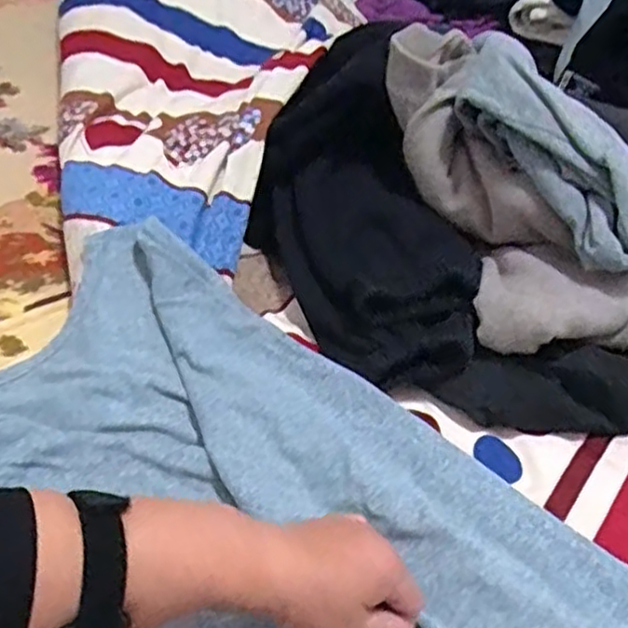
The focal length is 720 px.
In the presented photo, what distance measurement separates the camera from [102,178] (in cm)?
76.2

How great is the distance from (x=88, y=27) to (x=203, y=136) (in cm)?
43.3

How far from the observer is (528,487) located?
540 millimetres

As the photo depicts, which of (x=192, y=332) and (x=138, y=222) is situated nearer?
(x=192, y=332)

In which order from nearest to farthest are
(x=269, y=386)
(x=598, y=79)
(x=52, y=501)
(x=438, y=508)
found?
(x=52, y=501) < (x=438, y=508) < (x=269, y=386) < (x=598, y=79)

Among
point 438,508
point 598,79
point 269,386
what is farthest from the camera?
point 598,79

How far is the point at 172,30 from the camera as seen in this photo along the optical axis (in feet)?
3.579

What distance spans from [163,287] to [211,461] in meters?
0.194

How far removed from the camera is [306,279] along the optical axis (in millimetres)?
668

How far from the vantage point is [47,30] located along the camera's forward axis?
4.188 feet

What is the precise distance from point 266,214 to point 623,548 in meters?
0.422

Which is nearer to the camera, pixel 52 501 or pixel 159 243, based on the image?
pixel 52 501

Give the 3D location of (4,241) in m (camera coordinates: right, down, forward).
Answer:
(-0.334, -0.078, 0.770)

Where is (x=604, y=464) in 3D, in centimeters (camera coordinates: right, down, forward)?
(22.5, 11.7, 56.0)

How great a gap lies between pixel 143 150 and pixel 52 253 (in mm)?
151

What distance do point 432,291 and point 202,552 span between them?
32.0 cm

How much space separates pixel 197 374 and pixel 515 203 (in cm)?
30.6

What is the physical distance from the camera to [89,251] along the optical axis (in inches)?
25.91

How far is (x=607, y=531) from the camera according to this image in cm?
51.0

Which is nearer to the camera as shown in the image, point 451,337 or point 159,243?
point 451,337

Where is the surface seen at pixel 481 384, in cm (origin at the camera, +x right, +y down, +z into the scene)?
(13.4, 5.7, 58.0)

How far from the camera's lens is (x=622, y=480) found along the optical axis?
54.9cm

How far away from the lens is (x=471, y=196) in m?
0.646
